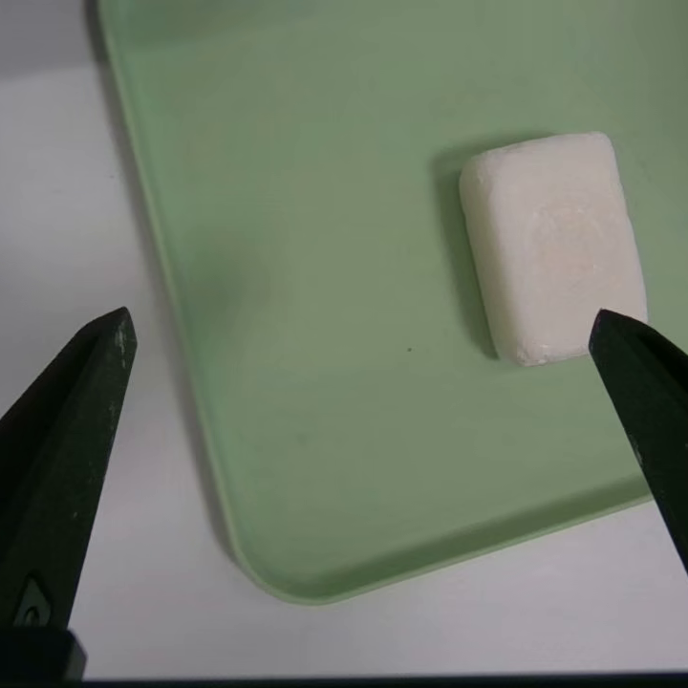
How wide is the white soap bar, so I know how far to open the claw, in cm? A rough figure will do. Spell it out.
six centimetres
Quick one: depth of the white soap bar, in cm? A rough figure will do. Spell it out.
twenty-four centimetres
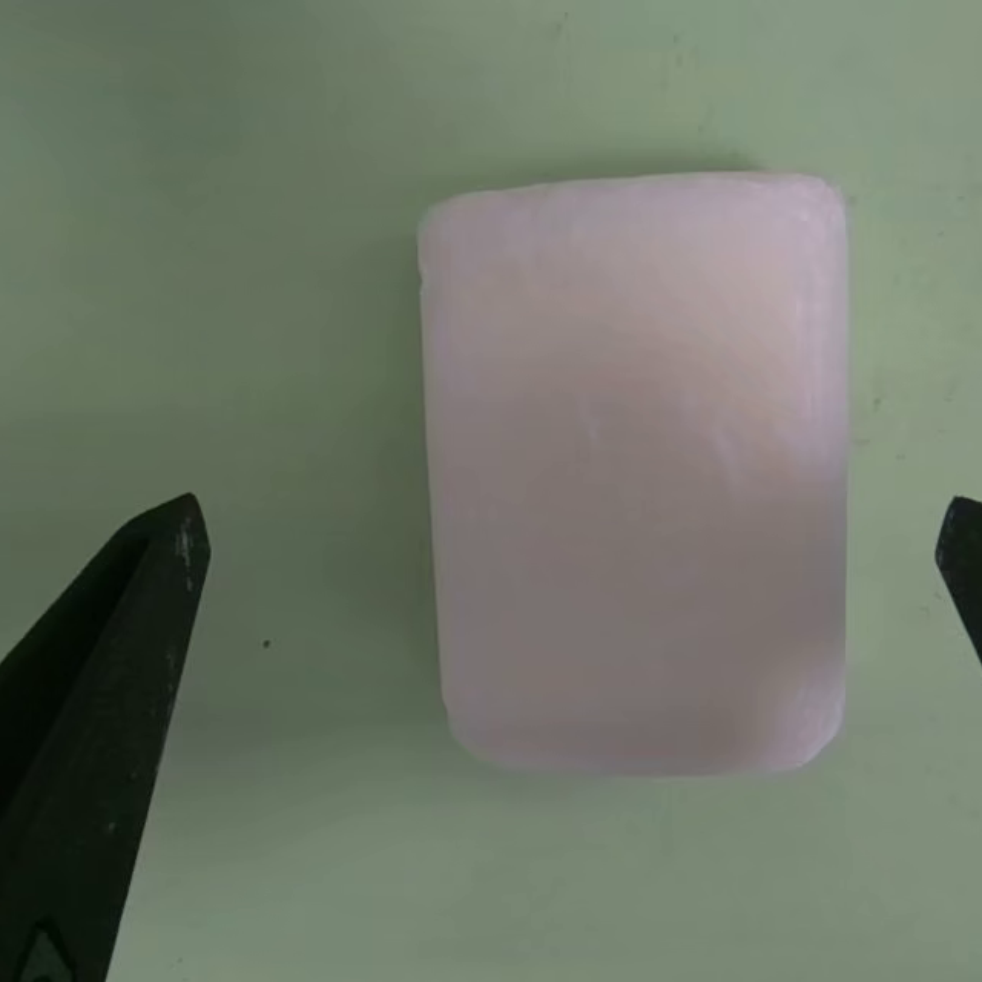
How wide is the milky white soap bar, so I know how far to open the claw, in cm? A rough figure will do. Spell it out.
six centimetres
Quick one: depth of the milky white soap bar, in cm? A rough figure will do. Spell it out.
fourteen centimetres
